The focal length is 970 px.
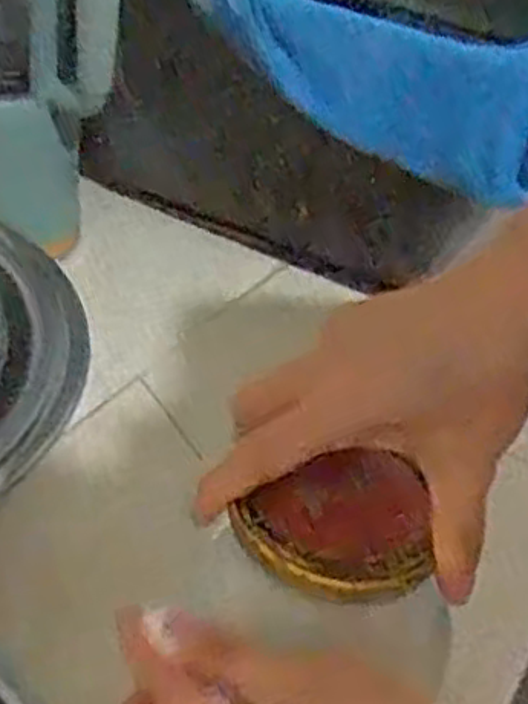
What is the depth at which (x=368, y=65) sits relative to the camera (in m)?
0.730

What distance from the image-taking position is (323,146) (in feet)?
2.474

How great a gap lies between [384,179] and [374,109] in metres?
0.057

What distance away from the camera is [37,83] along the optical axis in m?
0.673

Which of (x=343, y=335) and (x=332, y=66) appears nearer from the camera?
(x=343, y=335)

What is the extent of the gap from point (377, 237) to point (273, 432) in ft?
1.483

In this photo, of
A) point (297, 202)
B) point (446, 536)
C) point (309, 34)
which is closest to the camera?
point (446, 536)

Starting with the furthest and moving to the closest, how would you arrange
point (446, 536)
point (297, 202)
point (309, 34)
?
1. point (297, 202)
2. point (309, 34)
3. point (446, 536)

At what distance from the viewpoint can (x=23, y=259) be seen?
576mm

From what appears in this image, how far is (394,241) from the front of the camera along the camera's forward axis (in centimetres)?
78.7

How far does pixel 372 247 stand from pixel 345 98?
122 millimetres

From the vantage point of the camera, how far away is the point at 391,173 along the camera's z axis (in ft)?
2.520

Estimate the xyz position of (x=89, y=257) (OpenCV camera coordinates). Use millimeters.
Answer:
(-142, -77, 789)

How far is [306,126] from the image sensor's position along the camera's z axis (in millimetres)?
746

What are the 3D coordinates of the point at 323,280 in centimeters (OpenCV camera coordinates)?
(4.9, -5.9, 79.9)

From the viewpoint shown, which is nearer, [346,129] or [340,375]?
[340,375]

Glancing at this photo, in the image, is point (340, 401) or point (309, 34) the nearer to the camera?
point (340, 401)

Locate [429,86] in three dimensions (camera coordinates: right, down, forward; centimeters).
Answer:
(12.6, -20.3, 73.6)

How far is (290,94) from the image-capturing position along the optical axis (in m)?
0.730

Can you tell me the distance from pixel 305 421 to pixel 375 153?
444 millimetres

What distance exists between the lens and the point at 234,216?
0.800 metres

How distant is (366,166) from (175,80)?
0.164 meters

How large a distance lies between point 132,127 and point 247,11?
12.4 cm
